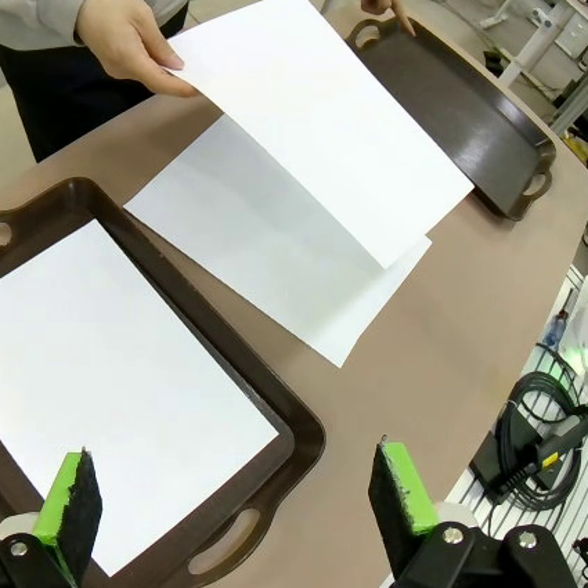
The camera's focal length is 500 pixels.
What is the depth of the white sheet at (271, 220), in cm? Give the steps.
Actual size ~ 30.0 cm
Edge pixels: (181, 154), (384, 303)
Size in the image = sqrt((384 - 181)**2 + (303 - 154)**2) = 252 px
Depth = focal length * actual size / size in the image = 500 * 30.0 / 252 = 59.5 cm
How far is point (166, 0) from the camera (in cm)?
64.5
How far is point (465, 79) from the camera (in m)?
0.771
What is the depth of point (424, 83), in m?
0.743
